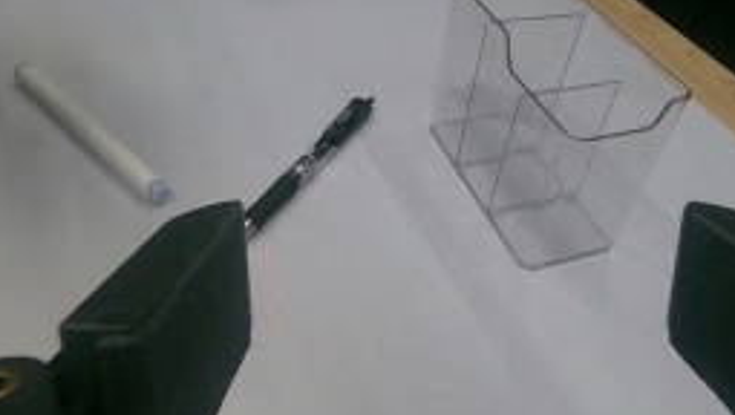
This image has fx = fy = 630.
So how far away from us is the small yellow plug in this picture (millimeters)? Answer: There isn't a small yellow plug in this view.
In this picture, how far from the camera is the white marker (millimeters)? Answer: around 346 millimetres
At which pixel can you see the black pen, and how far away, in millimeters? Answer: 309,168, 350 millimetres
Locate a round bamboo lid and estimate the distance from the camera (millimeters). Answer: I'd need a view that shows the round bamboo lid, and this one doesn't.
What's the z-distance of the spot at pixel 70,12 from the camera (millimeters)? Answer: around 452 millimetres
